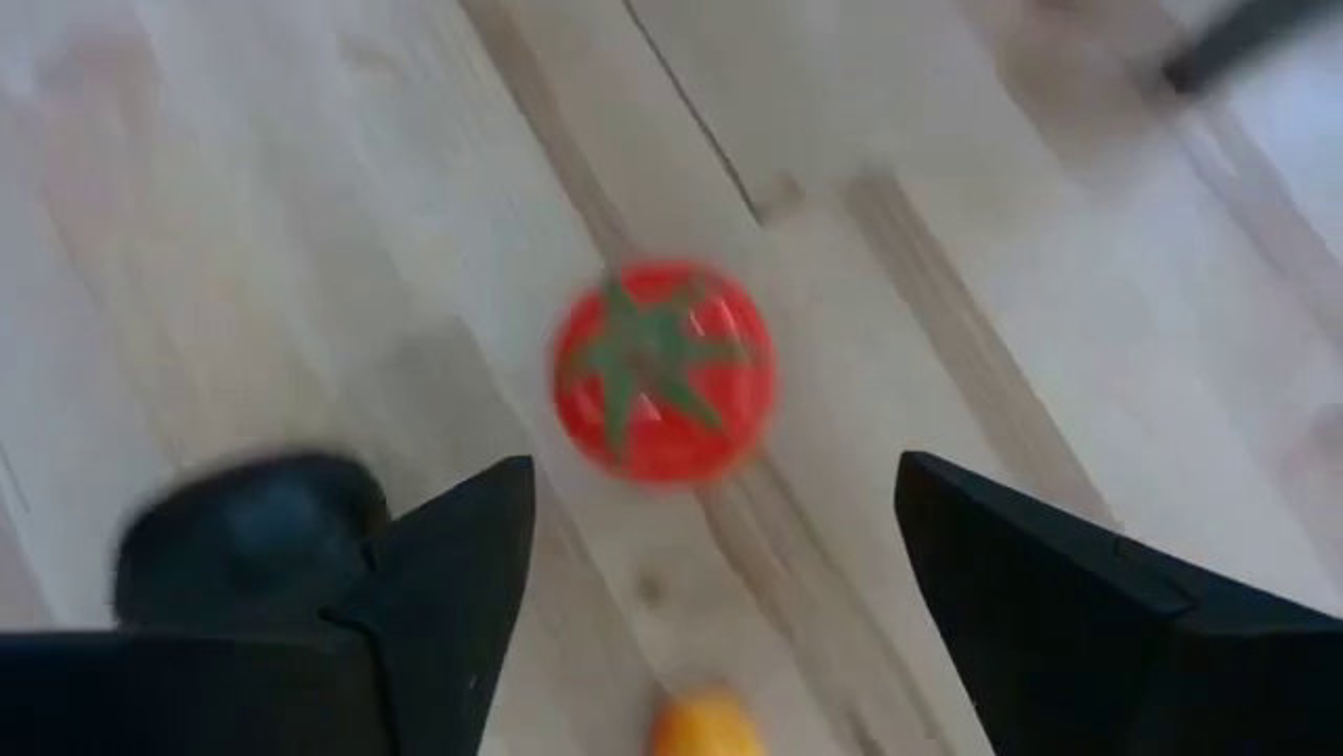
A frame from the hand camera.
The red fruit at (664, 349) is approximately 49 mm in width.
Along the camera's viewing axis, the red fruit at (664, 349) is 146 mm out.
